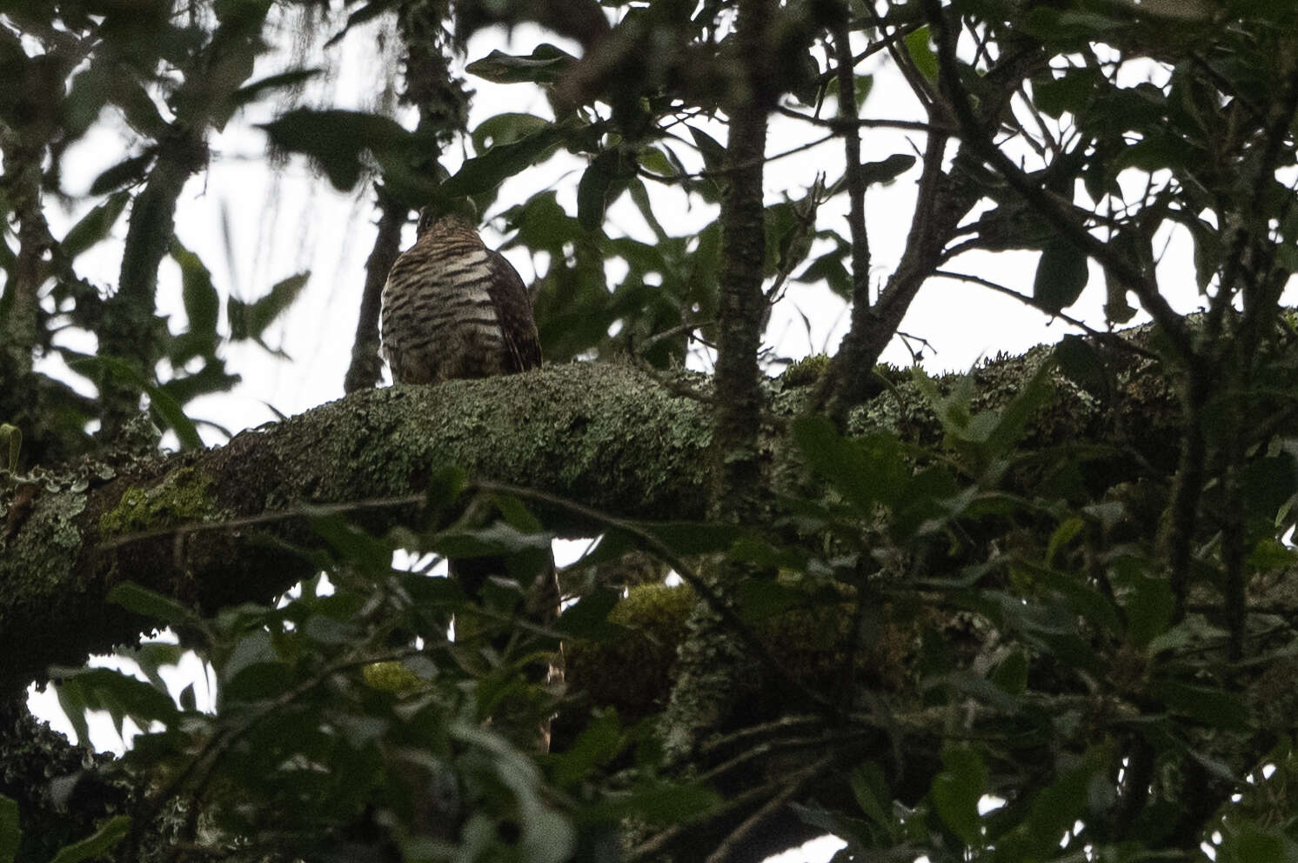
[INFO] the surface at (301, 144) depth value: 1.41 m
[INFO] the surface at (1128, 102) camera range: 1.93 m
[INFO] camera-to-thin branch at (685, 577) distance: 1.66 m
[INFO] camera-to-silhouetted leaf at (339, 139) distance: 1.41 m
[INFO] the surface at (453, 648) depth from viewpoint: 1.66 m
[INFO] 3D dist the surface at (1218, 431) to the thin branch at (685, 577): 0.48 m
